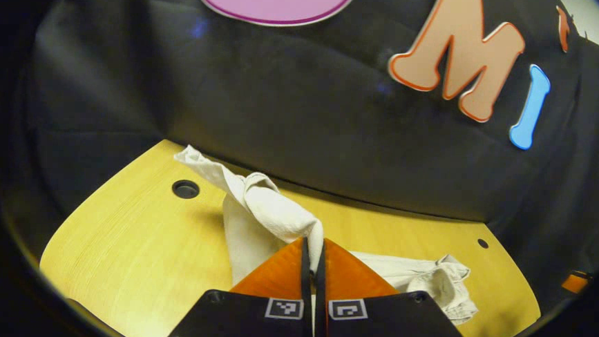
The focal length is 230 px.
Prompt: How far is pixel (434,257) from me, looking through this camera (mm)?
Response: Roughly 416 mm.

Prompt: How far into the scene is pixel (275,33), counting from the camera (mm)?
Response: Roughly 271 mm.

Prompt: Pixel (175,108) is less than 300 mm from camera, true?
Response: Nope.

